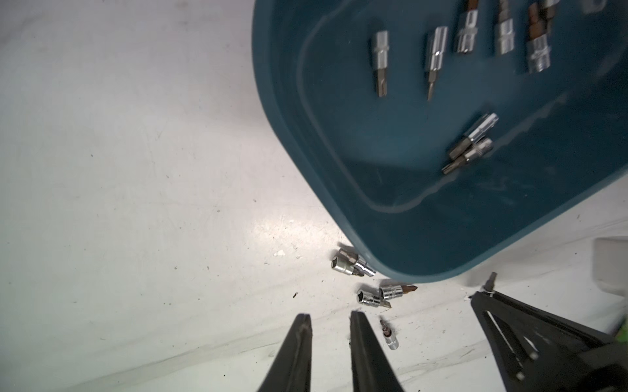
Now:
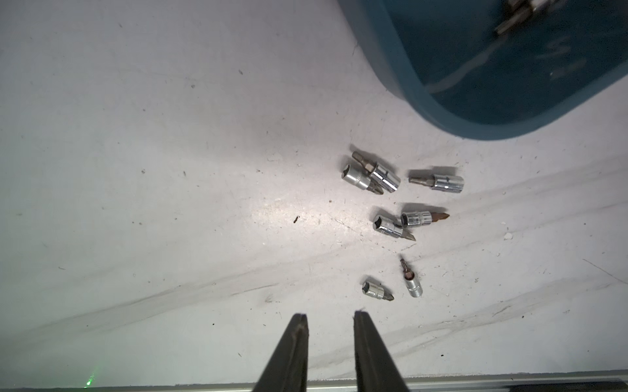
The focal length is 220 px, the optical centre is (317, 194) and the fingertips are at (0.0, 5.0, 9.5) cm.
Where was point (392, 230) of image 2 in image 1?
[371, 301]
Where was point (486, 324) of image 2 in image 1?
[455, 364]
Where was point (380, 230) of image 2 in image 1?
[362, 302]
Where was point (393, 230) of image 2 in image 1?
[373, 301]
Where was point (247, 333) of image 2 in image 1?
[253, 381]
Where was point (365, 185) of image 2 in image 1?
[349, 272]
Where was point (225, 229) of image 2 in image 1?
[237, 305]
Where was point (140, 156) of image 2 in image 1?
[174, 258]
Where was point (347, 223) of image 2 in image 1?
[336, 295]
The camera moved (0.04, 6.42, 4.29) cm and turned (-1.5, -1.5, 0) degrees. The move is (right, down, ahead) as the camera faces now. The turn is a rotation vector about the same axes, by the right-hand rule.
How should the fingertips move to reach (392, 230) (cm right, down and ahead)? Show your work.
Same point in image 1: (371, 301)
Lens distortion: small, but non-square pixels can throw off triangulation
Depth by eye ≈ 16.6 cm
Right of the camera ≈ 5.6 cm
Down from the camera ≈ 2.5 cm
Offset = (right, down, depth) − fingertips = (5.6, 2.5, 16.6) − (0.0, 5.0, 9.5) = (5.6, -2.5, 7.1) cm
Is that point where the fingertips would close? no
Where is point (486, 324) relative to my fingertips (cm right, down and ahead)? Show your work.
Same point in image 1: (455, 364)
Lens distortion: small, but non-square pixels can throw off triangulation
Depth by eye ≈ 23.9 cm
Right of the camera ≈ 18.3 cm
Down from the camera ≈ 13.2 cm
Offset = (right, down, depth) − fingertips = (18.3, 13.2, 23.9) − (0.0, 5.0, 9.5) = (18.3, 8.2, 14.4) cm
Is that point where the fingertips would close? no
